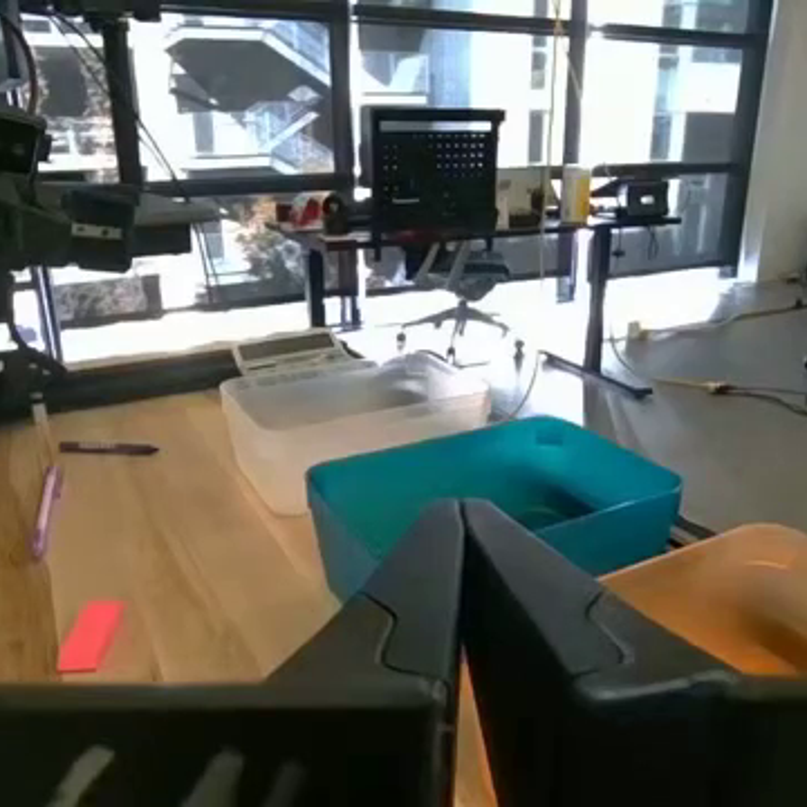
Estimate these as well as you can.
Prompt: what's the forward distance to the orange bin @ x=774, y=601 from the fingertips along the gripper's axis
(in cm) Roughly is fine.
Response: 20 centimetres ahead.

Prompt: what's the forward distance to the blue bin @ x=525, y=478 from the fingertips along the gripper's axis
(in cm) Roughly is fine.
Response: 34 centimetres ahead.

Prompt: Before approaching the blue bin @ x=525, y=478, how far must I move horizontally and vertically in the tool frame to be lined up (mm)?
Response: The sideways and vertical offset from the gripper's axis to the blue bin @ x=525, y=478 is 75 millimetres to the right and 162 millimetres down.

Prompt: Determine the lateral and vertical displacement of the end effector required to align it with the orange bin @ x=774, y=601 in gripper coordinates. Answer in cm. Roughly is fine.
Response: In the end effector's frame, pointing the fingers straight at the orange bin @ x=774, y=601 calls for a shift of 17 centimetres to the right and 15 centimetres down.

